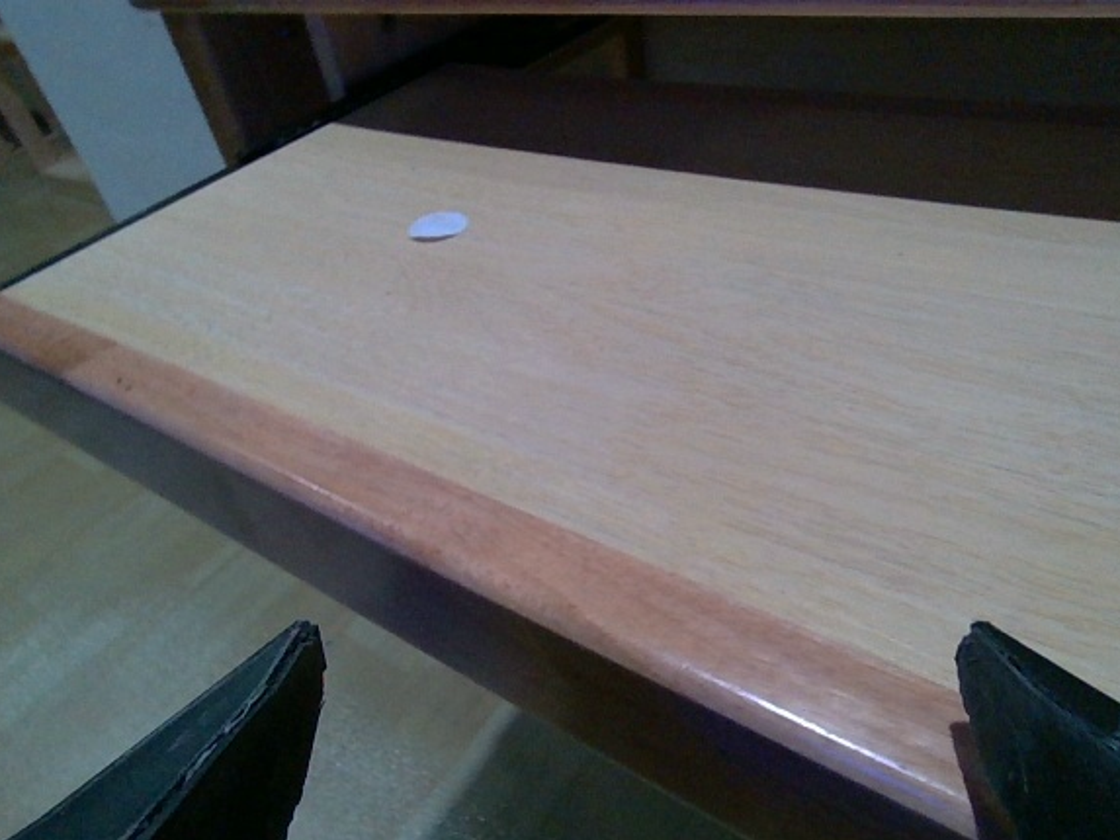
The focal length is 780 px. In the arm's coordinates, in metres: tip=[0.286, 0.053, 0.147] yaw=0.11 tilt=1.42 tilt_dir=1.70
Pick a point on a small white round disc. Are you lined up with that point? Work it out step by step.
Small white round disc: pixel (438, 223)
Where the gripper would land if it went straight down: (645, 825)
Offset right in the image ~ -0.070 m
Offset up in the image ~ 0.256 m
Image right, in the arm's axes = (cos(yaw), sin(yaw)) = (cos(0.11), sin(0.11)) = (0.994, 0.110)
Image up, in the arm's axes = (-sin(yaw), cos(yaw)) = (-0.110, 0.994)
Move = offset right * image right + offset up * image up = -0.070 * (0.994, 0.110) + 0.256 * (-0.110, 0.994) = (-0.098, 0.247) m
New position = tip + move = (0.286, 0.053) + (-0.098, 0.247) = (0.188, 0.300) m
Distance to move = sqrt((-0.098)**2 + 0.247**2) = 0.266 m
Lined up (within 0.02 m)? 0.266 >= 0.02, so no
